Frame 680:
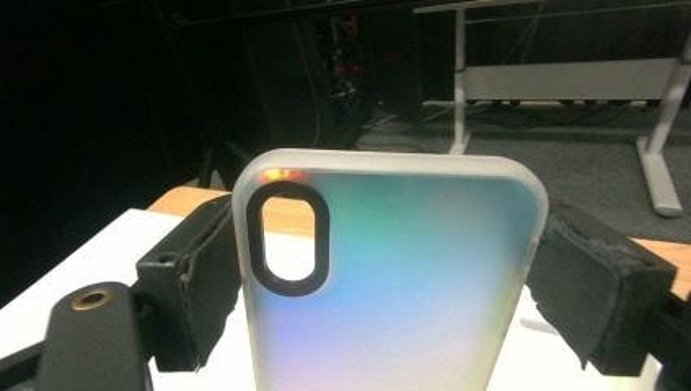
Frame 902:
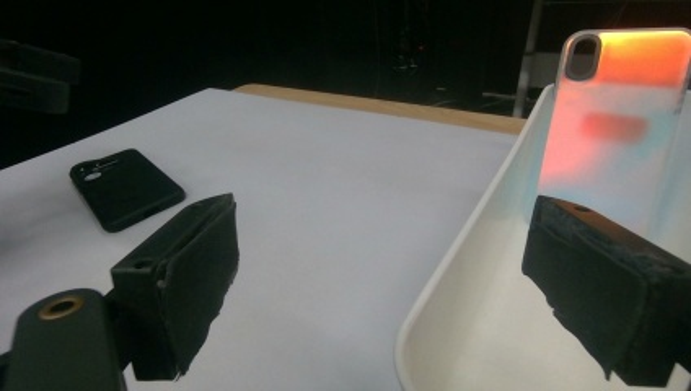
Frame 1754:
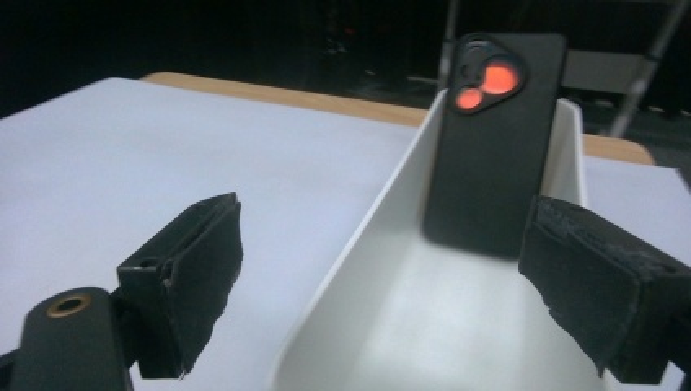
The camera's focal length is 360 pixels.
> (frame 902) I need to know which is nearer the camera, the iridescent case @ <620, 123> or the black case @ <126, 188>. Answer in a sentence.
Looking at the iridescent case @ <620, 123> and the black case @ <126, 188>, the camera sits closer to the iridescent case.
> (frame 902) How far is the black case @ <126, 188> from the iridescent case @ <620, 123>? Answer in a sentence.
The real-world distance between the black case @ <126, 188> and the iridescent case @ <620, 123> is approximately 0.444 metres.
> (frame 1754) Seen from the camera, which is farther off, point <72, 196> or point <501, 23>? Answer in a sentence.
Measured from the camera, the farther of point <72, 196> and point <501, 23> is point <501, 23>.
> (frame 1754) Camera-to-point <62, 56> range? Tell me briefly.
In camera coordinates, point <62, 56> has a depth of 1.069 metres.
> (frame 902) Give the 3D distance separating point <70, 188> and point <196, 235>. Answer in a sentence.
Taking depth into account, point <70, 188> and point <196, 235> are 0.426 metres apart.
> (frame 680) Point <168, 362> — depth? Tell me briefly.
The distance between the lens and point <168, 362> is 0.071 metres.
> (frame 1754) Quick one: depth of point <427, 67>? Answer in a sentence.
From where the picture was taken, point <427, 67> is about 2.099 metres away.
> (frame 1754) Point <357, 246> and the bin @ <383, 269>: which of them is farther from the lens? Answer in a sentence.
Of point <357, 246> and the bin @ <383, 269>, the one farther from the camera is the bin @ <383, 269>.
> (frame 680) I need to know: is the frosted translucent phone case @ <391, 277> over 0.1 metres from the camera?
no
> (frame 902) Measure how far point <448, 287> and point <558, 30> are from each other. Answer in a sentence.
The vector from point <448, 287> to point <558, 30> has a length of 1.791 metres.
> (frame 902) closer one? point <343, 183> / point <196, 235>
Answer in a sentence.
Of point <343, 183> and point <196, 235>, the camera is closer to point <196, 235>.
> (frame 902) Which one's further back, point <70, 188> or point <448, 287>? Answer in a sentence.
Checking point <70, 188> against point <448, 287>, the farther from the camera turns out to be point <70, 188>.
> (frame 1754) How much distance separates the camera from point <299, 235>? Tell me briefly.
The picture puts point <299, 235> at a depth of 0.293 metres.
